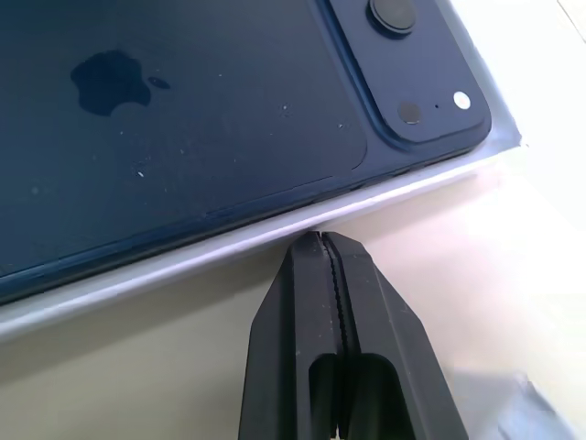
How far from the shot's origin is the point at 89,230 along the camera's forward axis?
0.238ft

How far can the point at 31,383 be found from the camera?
0.08 m

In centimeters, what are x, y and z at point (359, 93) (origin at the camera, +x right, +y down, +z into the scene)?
(2.0, -3.5, 10.0)

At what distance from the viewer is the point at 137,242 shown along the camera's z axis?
7.4 cm

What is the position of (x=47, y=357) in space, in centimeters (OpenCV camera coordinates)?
(-5.6, 3.2, 8.2)

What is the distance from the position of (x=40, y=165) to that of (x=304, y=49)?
7.1 centimetres

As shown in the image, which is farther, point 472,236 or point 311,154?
point 472,236

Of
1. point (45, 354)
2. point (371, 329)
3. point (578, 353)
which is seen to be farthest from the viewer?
point (578, 353)

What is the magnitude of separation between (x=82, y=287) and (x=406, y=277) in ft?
0.29

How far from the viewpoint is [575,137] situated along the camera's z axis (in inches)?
6.04

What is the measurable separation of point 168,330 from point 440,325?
0.08m

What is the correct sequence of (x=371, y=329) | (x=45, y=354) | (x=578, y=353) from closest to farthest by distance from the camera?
(x=371, y=329), (x=45, y=354), (x=578, y=353)

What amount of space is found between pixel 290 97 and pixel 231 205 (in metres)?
0.03

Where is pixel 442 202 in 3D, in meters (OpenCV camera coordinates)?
(0.053, -0.006, 0.124)

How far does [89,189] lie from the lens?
0.246 feet

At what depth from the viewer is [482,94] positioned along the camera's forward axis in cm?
11.2

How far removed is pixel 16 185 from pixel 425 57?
0.365ft

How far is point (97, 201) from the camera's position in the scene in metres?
0.07

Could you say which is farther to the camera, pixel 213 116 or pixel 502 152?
pixel 502 152

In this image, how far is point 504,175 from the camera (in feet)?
0.45

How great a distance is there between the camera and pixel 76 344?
0.277 feet

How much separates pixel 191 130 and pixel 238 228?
25mm

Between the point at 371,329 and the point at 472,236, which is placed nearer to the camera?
the point at 371,329
